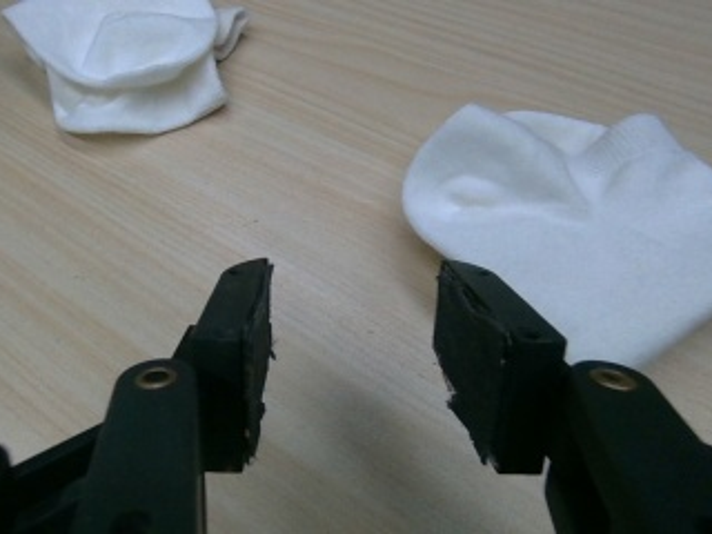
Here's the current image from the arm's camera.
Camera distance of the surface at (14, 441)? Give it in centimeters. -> 11.9cm
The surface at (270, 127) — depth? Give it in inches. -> 7.4in
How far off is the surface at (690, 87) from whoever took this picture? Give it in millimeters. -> 211mm
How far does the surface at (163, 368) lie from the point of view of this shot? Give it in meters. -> 0.067m
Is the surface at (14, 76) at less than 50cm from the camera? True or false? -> true
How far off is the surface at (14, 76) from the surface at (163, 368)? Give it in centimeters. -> 20.6cm
